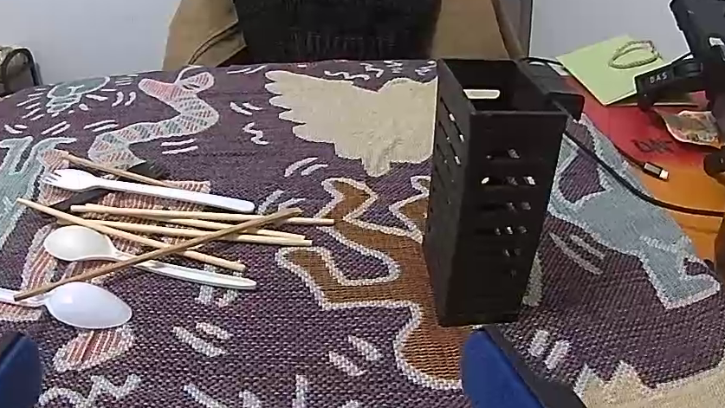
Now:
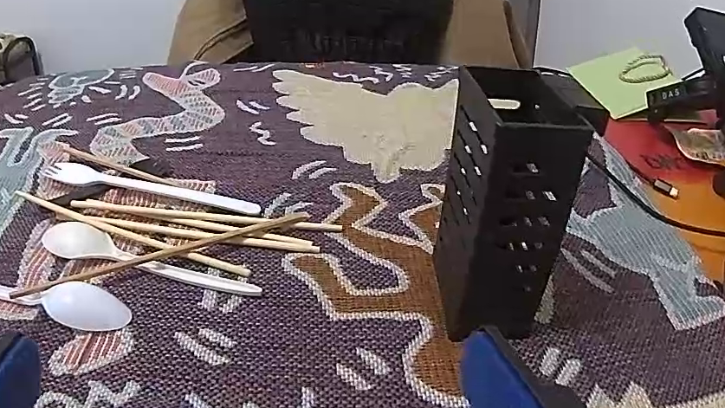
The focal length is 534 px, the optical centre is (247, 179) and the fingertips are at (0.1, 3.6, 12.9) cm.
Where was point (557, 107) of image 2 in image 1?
[533, 95]
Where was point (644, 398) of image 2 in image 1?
[634, 376]
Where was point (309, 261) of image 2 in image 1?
[302, 254]
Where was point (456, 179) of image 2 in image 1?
[439, 169]
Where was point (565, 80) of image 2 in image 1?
[546, 69]
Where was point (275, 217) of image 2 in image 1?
[269, 214]
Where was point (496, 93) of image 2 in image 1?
[474, 83]
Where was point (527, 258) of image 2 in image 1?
[511, 243]
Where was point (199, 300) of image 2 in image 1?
[196, 295]
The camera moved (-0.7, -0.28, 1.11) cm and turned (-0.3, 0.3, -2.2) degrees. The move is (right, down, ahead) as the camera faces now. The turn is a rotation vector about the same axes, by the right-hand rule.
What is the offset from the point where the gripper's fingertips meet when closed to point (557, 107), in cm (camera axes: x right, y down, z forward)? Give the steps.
In image 1: (533, 95)
Lens distortion: too large to triangulate
Depth by eye ≈ 21.3 cm
Right of the camera ≈ 14.2 cm
Down from the camera ≈ -3.3 cm
Offset = (right, down, depth) − fingertips = (14.2, -3.3, 21.3) − (0.1, 3.6, 12.9) = (14.1, -6.9, 8.4) cm
Between the fingers? no
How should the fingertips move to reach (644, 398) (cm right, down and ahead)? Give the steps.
In image 1: (634, 376)
Lens distortion: too large to triangulate
Depth by eye ≈ 19.3 cm
Right of the camera ≈ 19.7 cm
Down from the camera ≈ 10.9 cm
Offset = (right, down, depth) − fingertips = (19.7, 10.9, 19.3) − (0.1, 3.6, 12.9) = (19.6, 7.3, 6.4) cm
Between the fingers? no
